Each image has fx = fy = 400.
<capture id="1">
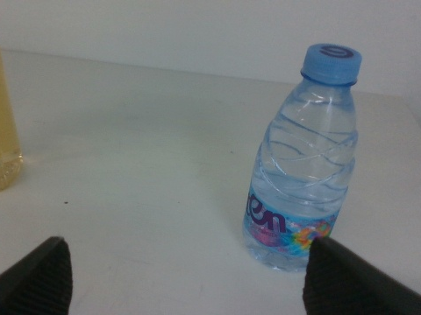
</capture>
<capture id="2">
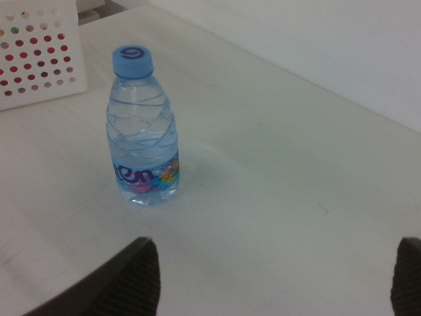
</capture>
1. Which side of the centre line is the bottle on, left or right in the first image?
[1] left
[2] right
2
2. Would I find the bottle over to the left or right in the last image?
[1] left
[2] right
1
